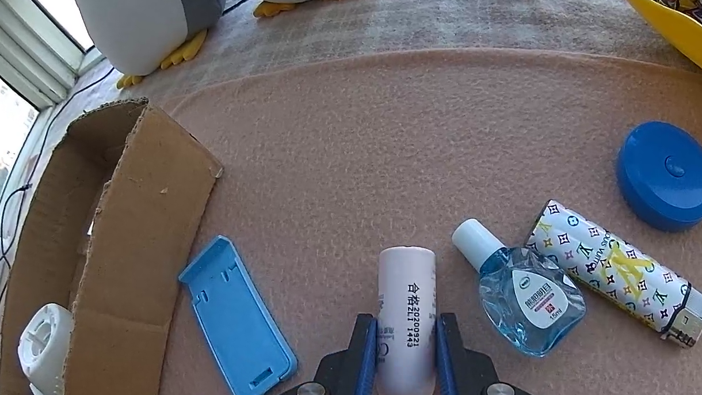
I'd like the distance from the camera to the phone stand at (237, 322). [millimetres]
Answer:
146 millimetres.
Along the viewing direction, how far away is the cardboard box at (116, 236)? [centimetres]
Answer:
11.8 centimetres.
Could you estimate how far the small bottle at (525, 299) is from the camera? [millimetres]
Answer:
111 millimetres.
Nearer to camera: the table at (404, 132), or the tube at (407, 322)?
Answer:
The tube.
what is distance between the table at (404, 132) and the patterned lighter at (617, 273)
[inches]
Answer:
4.4 inches.
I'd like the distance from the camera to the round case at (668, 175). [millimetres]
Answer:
115 millimetres.
